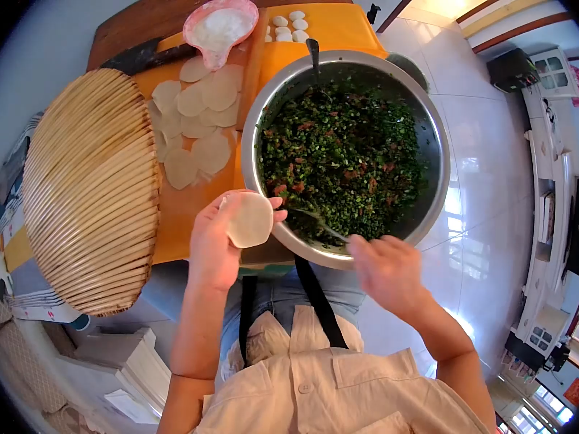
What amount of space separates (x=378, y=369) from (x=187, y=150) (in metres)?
0.451

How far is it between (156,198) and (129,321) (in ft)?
3.150

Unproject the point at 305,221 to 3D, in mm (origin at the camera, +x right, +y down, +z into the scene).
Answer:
(24, 7, 335)

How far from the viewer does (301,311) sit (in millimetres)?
374

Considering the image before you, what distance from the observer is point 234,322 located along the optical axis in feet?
1.350

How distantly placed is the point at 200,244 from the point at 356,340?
33.3 cm

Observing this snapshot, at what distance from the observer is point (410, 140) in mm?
348

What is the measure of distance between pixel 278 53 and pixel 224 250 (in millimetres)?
367

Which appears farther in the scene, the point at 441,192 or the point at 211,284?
the point at 441,192

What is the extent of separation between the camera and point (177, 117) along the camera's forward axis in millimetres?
358

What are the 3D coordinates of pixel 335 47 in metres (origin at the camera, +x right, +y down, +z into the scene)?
(0.090, -0.346, 0.346)

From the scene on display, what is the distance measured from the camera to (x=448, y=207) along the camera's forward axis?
494.7 centimetres

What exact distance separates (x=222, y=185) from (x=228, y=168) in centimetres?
3.1

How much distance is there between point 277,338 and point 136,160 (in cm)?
34.4

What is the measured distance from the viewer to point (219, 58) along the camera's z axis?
0.299m

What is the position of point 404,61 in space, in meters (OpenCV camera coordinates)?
(0.439, -0.603, 0.615)

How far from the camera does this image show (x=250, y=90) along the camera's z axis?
34.4cm

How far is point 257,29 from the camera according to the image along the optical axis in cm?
31.1

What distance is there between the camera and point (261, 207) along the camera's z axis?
0.244 m
